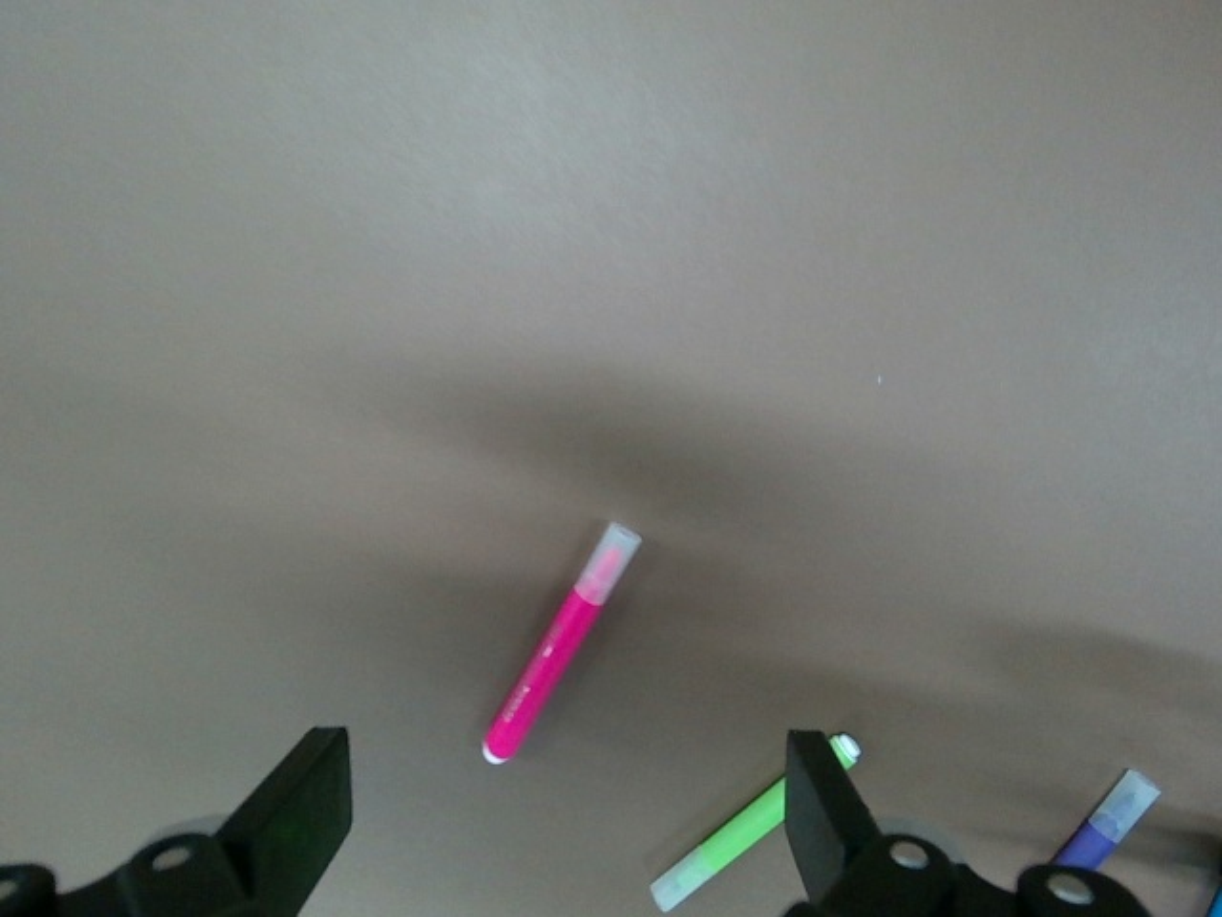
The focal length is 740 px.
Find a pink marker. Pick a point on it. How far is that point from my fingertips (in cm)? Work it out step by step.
Where the fingertips would meet: at (570, 746), depth: about 16.4 cm
Pink marker: at (558, 644), depth: about 33.5 cm
Forward = object depth - fingertip depth = 33.5 - 16.4 = 17.1 cm
Right of the fingertips: about -1.6 cm
Down from the fingertips: about 1.8 cm
Distance = sqrt(forward^2 + right^2 + down^2) = sqrt(17.1^2 + (-1.6)^2 + 1.8^2) = 17.3 cm
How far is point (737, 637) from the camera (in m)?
0.350
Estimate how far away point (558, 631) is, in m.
0.335
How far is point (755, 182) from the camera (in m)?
0.297
